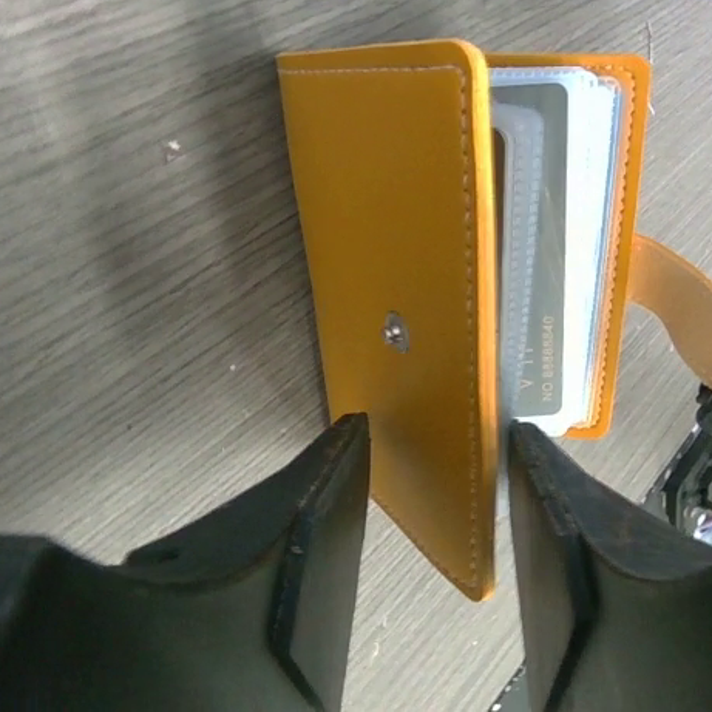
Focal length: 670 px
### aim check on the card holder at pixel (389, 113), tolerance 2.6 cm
No

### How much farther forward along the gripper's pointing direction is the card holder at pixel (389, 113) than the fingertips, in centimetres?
2.3

